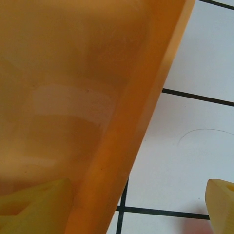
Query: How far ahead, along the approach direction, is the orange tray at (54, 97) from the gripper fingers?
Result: Approximately 6.5 centimeters.
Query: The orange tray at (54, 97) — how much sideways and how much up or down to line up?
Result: Left: 6.2 centimeters and up: 2.3 centimeters.
